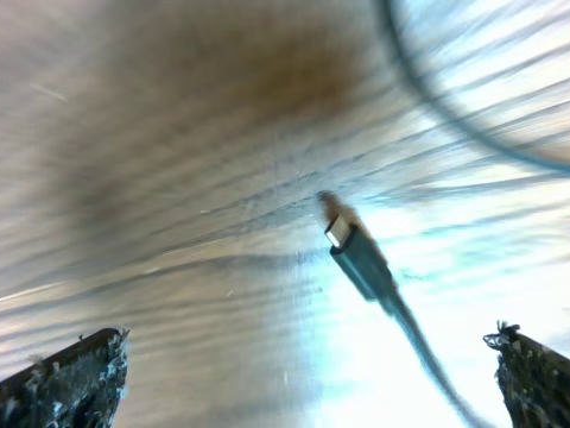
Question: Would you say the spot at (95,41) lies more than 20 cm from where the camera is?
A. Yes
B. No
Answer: B.

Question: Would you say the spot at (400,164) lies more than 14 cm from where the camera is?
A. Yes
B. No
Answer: B.

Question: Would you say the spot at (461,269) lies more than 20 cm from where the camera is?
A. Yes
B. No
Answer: B.

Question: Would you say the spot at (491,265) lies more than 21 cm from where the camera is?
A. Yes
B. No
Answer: B.

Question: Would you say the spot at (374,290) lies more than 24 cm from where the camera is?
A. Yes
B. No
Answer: B.

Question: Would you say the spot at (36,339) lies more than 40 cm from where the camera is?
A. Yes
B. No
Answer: B.

